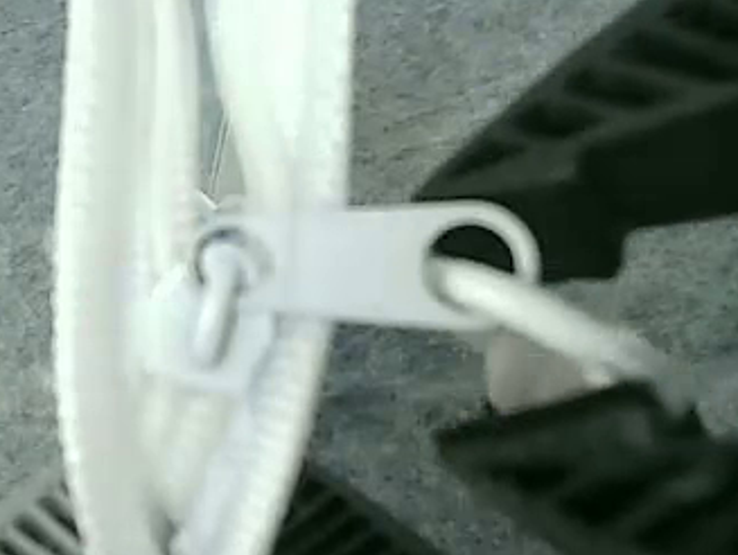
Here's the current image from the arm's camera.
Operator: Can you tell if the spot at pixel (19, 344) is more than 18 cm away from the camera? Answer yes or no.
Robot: Yes
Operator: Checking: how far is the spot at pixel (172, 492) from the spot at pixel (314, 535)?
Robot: About 1.6 cm
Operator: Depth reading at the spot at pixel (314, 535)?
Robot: About 10.7 cm
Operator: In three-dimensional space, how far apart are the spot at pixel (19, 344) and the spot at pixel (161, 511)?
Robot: About 20.3 cm
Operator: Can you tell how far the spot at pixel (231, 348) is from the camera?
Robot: About 9.8 cm
